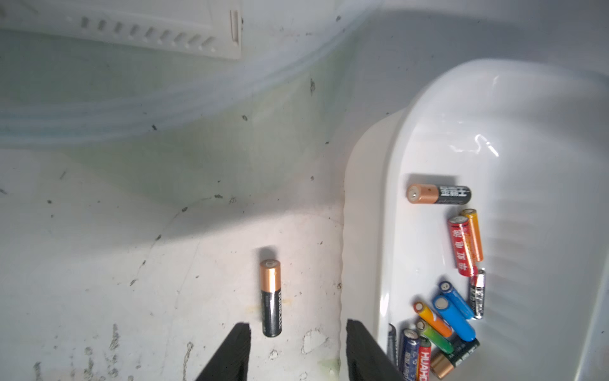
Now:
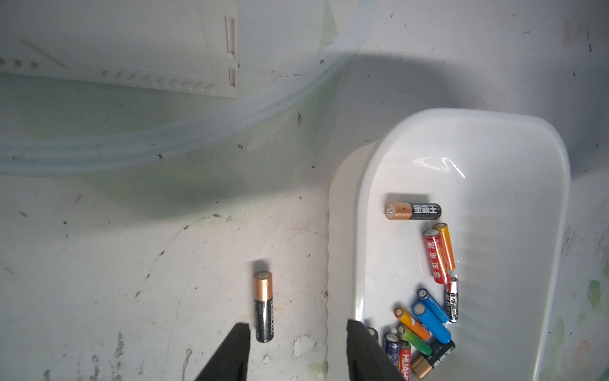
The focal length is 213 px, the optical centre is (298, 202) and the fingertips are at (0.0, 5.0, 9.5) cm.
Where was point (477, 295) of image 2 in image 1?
[507, 290]
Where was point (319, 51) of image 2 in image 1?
[336, 5]
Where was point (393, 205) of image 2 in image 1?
[417, 187]
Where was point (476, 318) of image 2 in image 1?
[506, 315]
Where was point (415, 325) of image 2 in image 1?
[436, 321]
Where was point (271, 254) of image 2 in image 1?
[279, 241]
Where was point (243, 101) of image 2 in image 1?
[248, 63]
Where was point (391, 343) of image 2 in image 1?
[409, 340]
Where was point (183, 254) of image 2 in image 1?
[182, 239]
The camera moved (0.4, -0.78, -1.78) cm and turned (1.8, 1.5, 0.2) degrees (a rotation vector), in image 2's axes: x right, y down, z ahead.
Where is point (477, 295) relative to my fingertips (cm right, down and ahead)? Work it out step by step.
In image 1: (507, 290)
Lens distortion: small
Without the rotation = (507, 290) rotated by (-1.8, -1.5, -0.2) degrees = (499, 295)
Disparity in x = 499 − 477 = 22 px
Pixels from centre = 499 − 298 = 201 px
Depth = (focal length × move right − pixels from centre × move ahead) / disparity = (213 × 0.4 − 201 × (-1.78)) / 22 = (85.2 − (-357.78)) / 22 = 442.98 / 22 = 20.1 cm
Right of the camera ≈ 17.0 cm
Down from the camera ≈ 8.1 cm
From the fingertips = (right, down, depth) − fingertips = (17.0, 8.1, 20.1) − (0.0, 5.0, 9.5) = (17.0, 3.1, 10.6) cm
Between the fingers? no
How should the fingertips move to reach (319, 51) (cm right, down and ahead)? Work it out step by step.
In image 1: (336, 5)
Lens distortion: small
Without the rotation = (336, 5) rotated by (-1.8, -1.5, -0.2) degrees = (329, 18)
Disparity in y = 18 − 51 = -33 px
Pixels from centre = 18 − 202 = -184 px
Depth = (focal length × move down − pixels from centre × move ahead) / disparity = (213 × (-0.78) − (-184) × (-1.78)) / (-33) = (-166.14 − 327.52) / (-33) = -493.66 / (-33) = 15.0 cm
Right of the camera ≈ 1.5 cm
Down from the camera ≈ -10.0 cm
From the fingertips = (right, down, depth) − fingertips = (1.5, -10.0, 15.0) − (0.0, 5.0, 9.5) = (1.5, -15.0, 5.5) cm
Between the fingers? no
